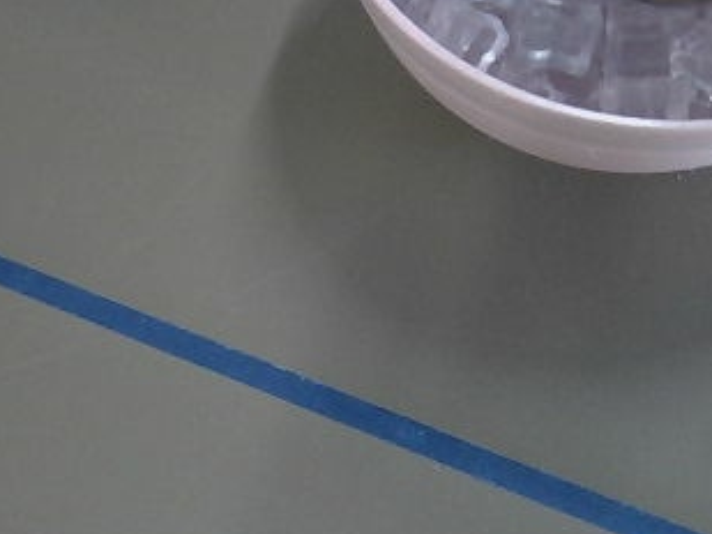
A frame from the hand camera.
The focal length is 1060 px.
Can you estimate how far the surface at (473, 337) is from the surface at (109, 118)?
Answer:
Measured point to point, the surface at (109, 118) and the surface at (473, 337) are 6.2 inches apart.
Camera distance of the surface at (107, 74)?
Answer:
Relative to the camera, the surface at (107, 74) sits at a depth of 15.8 inches.
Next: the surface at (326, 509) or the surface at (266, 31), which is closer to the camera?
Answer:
Between the surface at (326, 509) and the surface at (266, 31), the one closer to the camera is the surface at (326, 509).
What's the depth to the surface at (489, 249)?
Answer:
In camera coordinates, the surface at (489, 249) has a depth of 14.6 inches.
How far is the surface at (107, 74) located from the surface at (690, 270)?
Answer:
The estimated distance from the surface at (690, 270) to the surface at (107, 74) is 8.8 inches.
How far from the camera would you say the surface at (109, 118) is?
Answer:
The surface at (109, 118) has a depth from the camera of 15.6 inches.
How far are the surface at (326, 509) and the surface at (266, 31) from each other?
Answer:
distance from the surface at (326, 509) to the surface at (266, 31) is roughly 7.1 inches
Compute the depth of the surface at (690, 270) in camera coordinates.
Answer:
The distance between the lens and the surface at (690, 270) is 14.4 inches.
